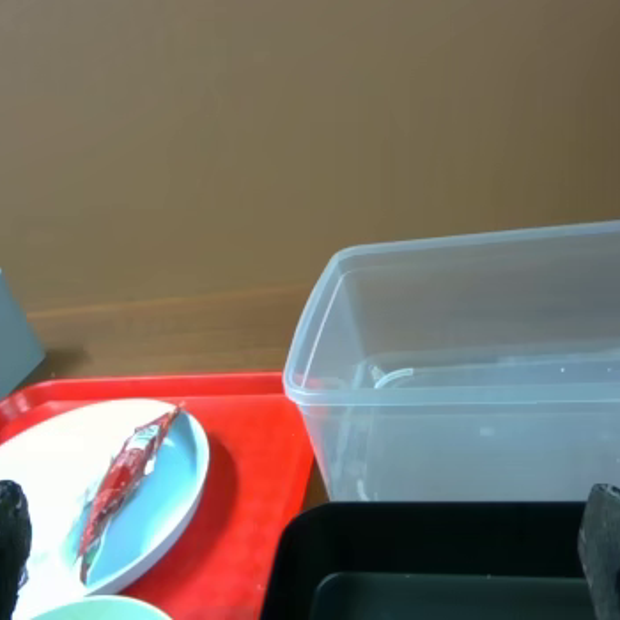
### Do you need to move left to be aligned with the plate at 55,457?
yes

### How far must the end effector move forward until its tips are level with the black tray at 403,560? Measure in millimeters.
roughly 135 millimeters

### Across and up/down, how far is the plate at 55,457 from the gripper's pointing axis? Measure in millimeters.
left by 186 millimeters, down by 212 millimeters

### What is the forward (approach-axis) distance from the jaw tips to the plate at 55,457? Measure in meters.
roughly 0.264 meters

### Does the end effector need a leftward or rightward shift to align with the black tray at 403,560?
right

